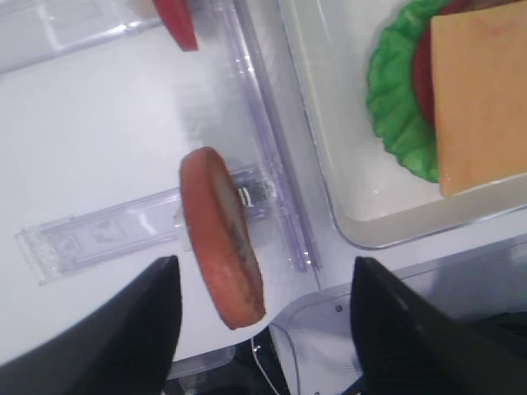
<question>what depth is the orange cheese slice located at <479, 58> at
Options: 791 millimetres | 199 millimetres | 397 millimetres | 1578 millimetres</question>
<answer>199 millimetres</answer>
